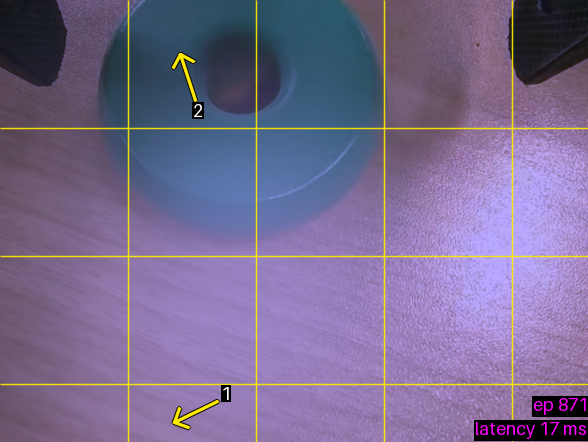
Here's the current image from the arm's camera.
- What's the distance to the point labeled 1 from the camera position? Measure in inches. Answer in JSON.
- {"result_in": 3.7}
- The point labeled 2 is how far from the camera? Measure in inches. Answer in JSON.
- {"result_in": 3.5}
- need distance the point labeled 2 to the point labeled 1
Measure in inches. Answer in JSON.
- {"result_in": 2.9}
